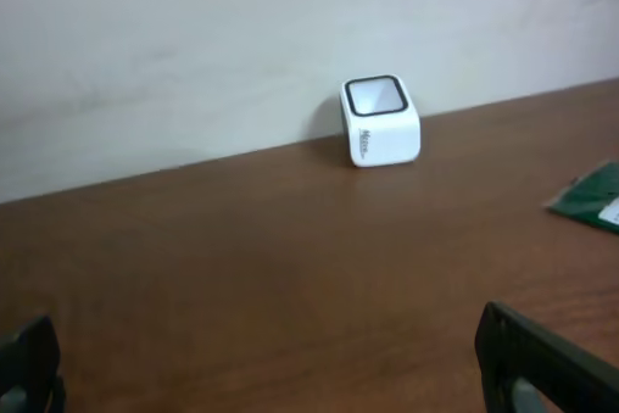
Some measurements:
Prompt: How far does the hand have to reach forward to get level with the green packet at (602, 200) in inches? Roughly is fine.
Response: 10 in.

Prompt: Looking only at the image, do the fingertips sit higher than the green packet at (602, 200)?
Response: No.

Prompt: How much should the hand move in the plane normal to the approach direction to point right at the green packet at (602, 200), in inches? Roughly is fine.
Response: Right by 13 in, then down by 4 in.

